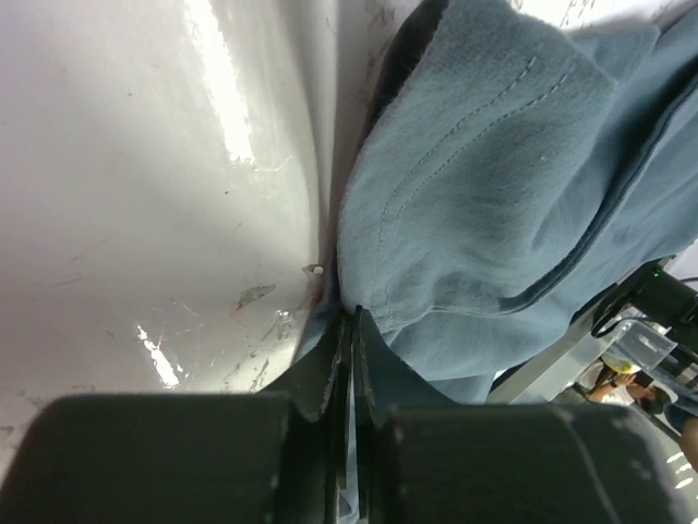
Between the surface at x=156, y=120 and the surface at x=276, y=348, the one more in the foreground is the surface at x=156, y=120.
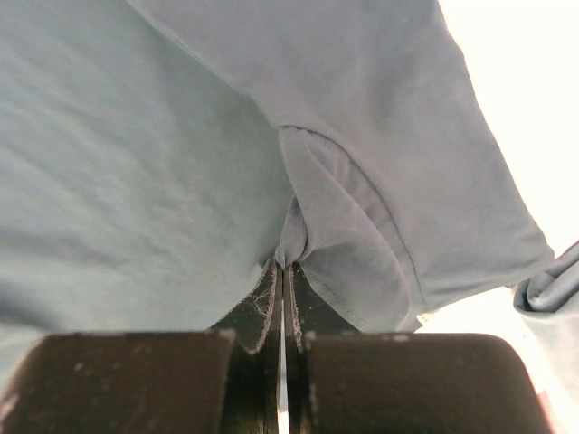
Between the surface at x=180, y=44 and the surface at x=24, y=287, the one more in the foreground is the surface at x=180, y=44.
